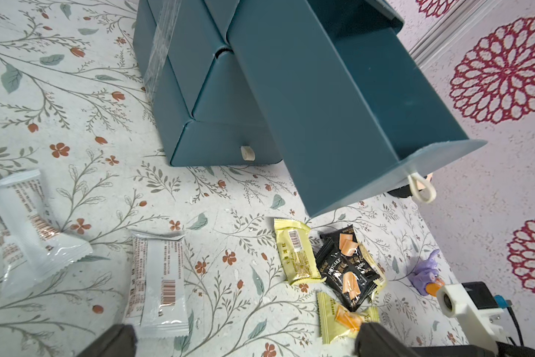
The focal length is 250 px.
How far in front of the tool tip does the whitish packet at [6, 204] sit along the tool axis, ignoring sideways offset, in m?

0.097 m

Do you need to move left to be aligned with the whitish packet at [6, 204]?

Yes

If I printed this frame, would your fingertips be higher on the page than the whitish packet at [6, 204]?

No

